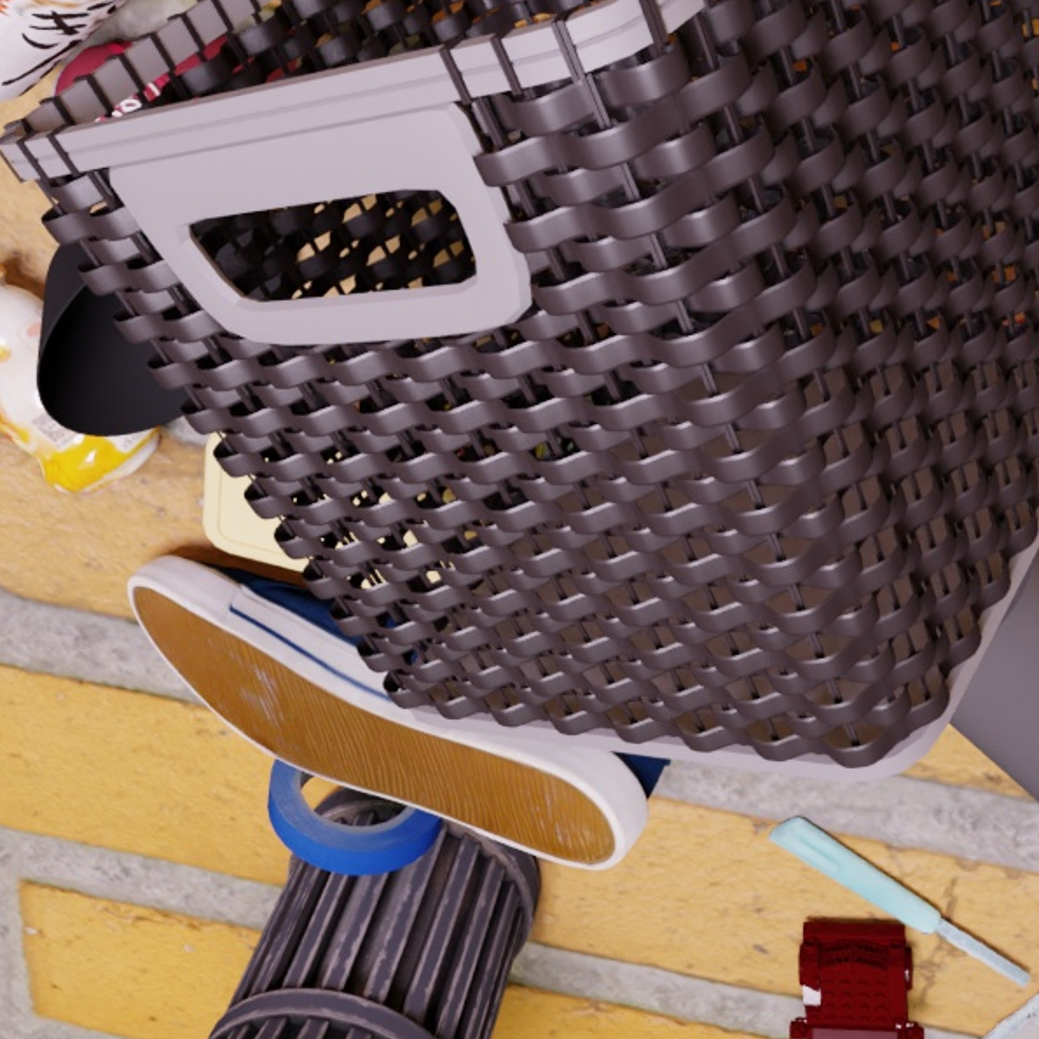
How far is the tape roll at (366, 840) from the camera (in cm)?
81.9
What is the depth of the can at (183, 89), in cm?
65.3
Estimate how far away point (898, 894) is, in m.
0.85
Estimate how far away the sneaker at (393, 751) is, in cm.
77.7
